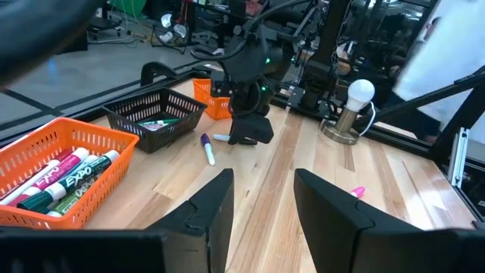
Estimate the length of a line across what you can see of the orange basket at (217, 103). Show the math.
True size ≈ 11.7 cm
Edges: (193, 81), (229, 117)
Size in pixels = sqrt((229 - 193)^2 + (117 - 81)^2) = 51 px
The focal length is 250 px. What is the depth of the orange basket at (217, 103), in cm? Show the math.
Depth = focal length * true size / size in pixels = 250 * 11.7 / 51 = 57.4 cm
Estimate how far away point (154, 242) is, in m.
0.035
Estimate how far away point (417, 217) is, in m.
0.423
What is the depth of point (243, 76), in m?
0.336
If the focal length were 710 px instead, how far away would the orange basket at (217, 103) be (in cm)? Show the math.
Depth = focal length * true size / size in pixels = 710 * 11.7 / 51 = 162.9 cm
